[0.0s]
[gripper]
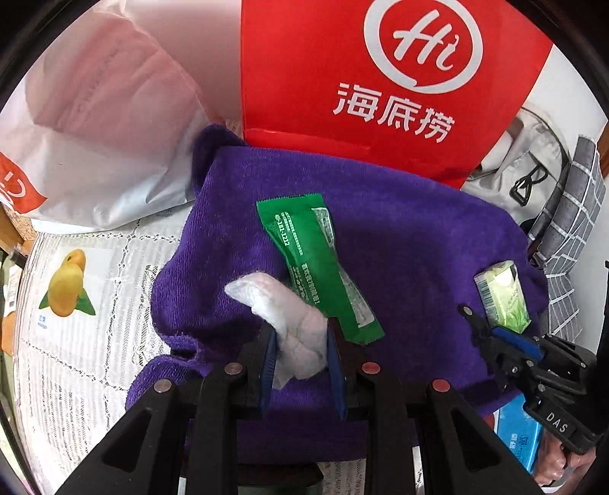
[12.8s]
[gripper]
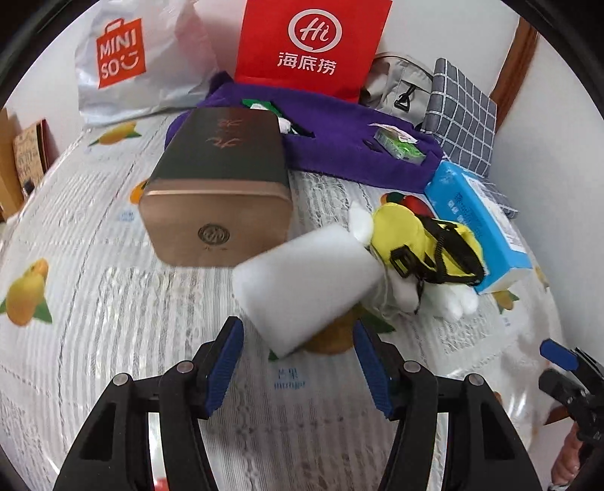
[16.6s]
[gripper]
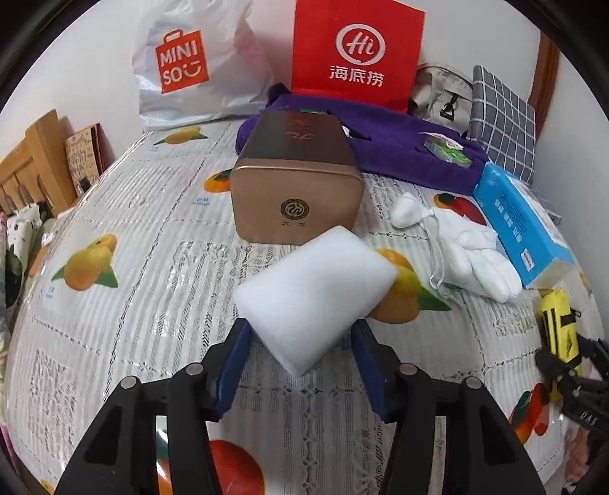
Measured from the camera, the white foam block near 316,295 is 115 mm away.
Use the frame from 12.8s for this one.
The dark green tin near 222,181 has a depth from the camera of 102 mm.
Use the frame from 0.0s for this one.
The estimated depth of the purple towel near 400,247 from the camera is 187 mm.
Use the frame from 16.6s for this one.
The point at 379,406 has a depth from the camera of 67 mm.
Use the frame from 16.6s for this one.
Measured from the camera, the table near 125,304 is 126 mm away.
